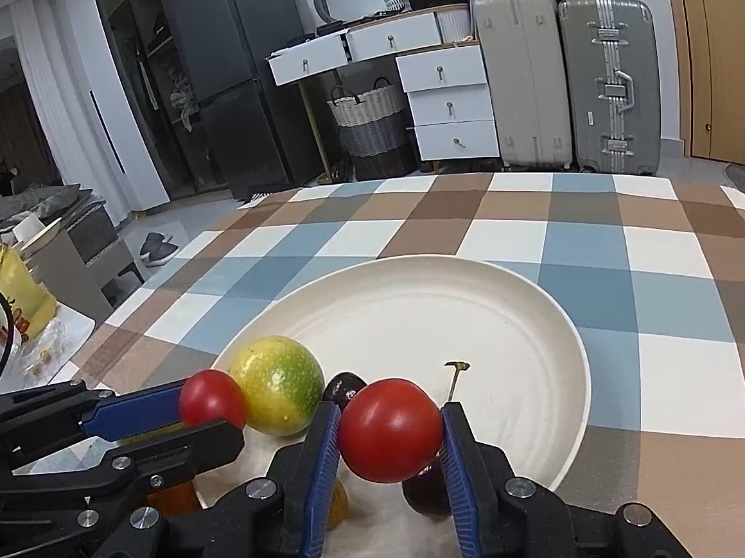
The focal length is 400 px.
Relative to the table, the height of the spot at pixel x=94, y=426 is 7.1 cm.
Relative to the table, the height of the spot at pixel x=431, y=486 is 2.4 cm.
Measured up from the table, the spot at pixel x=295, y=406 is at 3.1 cm.
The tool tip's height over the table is 4.8 cm.
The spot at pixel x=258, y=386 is 4.5 cm above the table.
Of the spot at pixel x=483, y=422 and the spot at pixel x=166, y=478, the spot at pixel x=166, y=478 is higher.
